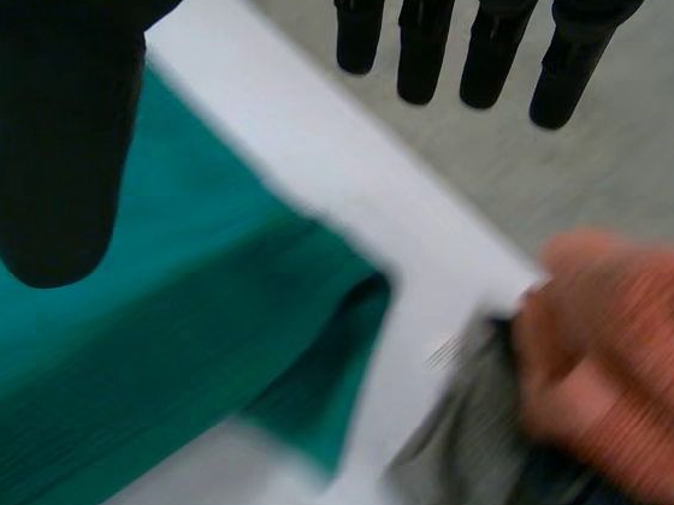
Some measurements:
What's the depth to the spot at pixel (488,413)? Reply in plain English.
22.7 cm, roughly.

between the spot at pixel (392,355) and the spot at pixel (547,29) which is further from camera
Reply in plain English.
The spot at pixel (547,29) lies farther out.

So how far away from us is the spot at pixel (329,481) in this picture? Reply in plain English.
19.9 cm from the camera.

